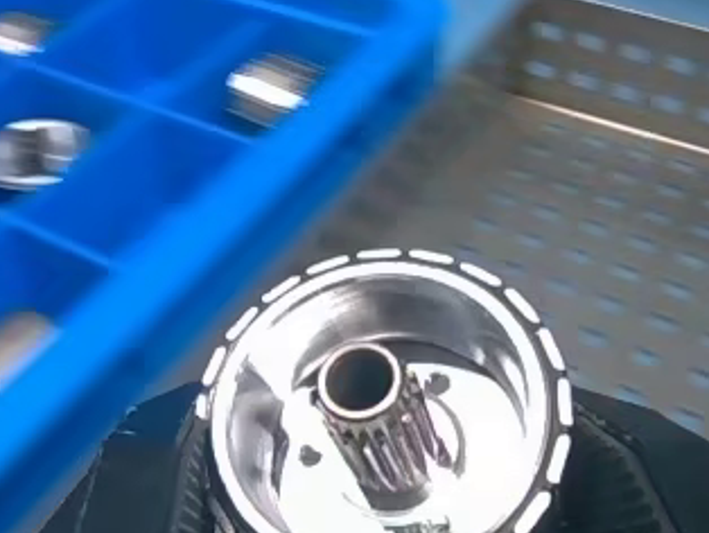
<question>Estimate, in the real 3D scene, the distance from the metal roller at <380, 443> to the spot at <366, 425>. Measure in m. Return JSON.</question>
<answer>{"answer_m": 0.003}</answer>
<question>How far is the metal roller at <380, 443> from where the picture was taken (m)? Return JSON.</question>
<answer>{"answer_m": 0.089}</answer>
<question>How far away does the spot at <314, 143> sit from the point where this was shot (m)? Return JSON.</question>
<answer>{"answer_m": 0.226}</answer>
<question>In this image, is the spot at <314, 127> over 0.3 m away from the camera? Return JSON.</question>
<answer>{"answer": false}</answer>
